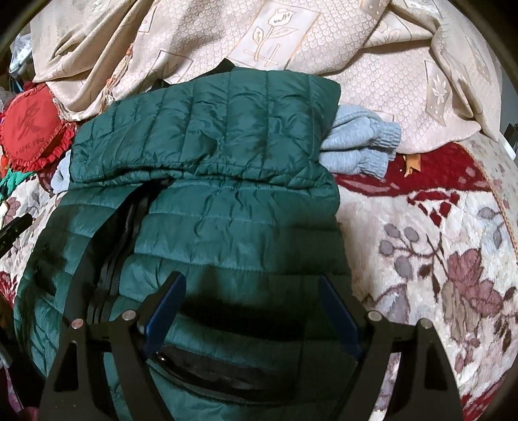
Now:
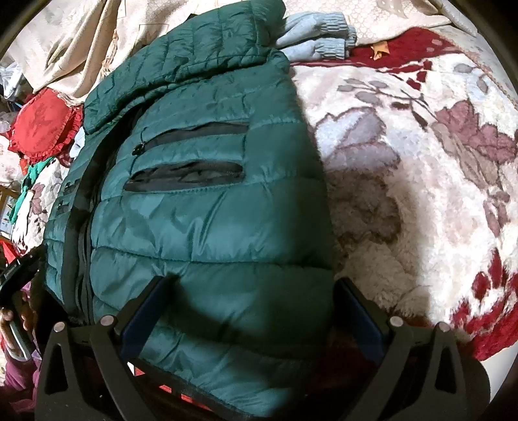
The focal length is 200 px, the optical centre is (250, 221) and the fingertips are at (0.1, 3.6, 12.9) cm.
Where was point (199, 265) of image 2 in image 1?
out of view
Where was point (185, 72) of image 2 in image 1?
[213, 170]
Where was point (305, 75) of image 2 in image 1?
[349, 214]
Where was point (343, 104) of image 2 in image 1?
[383, 281]
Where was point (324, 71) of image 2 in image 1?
[365, 206]
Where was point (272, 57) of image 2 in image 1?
[322, 184]
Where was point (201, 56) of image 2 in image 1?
[240, 156]
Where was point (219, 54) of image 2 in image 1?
[264, 164]
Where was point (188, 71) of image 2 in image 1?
[217, 170]
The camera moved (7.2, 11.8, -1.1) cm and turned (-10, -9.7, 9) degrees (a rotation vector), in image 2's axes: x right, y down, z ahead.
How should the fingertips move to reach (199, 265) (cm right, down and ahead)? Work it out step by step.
Match in image 1: out of view, so can't triangulate
Depth by eye ~ 9.9 cm
Right of the camera = (x - centre x) * depth / focal length = (199 - 250) * 9.9 / 200 = -2.5 cm
Down from the camera = (y - centre y) * depth / focal length = (265 - 221) * 9.9 / 200 = 2.2 cm
From the fingertips = (right, down, depth) - fingertips = (-2.5, 2.2, 9.9) - (0.1, 3.6, 12.9) = (-2.6, -1.4, -3.0) cm
If I closed now, would that point be between the fingertips? no
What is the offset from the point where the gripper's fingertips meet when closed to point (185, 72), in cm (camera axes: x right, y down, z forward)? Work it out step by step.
Match in image 1: (213, 170)
Lens distortion: too large to triangulate
Depth by eye ~ 20.4 cm
Right of the camera ~ -8.8 cm
Down from the camera ~ -20.2 cm
From the fingertips = (right, down, depth) - fingertips = (-8.8, -20.2, 20.4) - (0.1, 3.6, 12.9) = (-8.9, -23.8, 7.5) cm
If I closed now, would that point be between the fingertips? no
